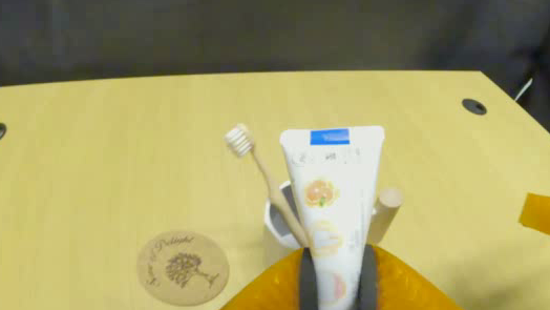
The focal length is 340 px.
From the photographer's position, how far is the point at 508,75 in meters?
0.875

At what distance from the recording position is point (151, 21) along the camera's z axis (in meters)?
0.633

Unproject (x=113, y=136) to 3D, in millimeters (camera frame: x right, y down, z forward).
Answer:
(-245, -24, 466)

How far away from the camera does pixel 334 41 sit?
0.728 metres

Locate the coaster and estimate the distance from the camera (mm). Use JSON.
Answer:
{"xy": [182, 267], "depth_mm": 335}

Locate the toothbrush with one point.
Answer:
(287, 212)

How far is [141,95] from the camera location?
1.782 feet

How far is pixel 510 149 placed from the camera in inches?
20.16

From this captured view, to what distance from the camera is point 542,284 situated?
1.008 ft

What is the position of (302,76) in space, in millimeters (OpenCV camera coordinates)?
(52, -174, 637)

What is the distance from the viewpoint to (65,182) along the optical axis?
0.392 m

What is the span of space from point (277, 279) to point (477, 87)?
0.774m

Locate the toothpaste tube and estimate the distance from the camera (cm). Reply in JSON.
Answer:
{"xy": [332, 205], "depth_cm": 12.0}

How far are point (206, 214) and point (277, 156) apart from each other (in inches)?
5.71

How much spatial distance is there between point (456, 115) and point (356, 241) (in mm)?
579

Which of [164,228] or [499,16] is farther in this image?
[499,16]

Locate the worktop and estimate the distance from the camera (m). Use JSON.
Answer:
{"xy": [86, 168], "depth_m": 0.414}

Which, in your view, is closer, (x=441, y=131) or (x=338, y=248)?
(x=338, y=248)

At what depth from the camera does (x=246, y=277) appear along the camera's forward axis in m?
0.334

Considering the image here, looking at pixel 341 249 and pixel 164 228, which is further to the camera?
pixel 164 228

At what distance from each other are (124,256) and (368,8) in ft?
2.360
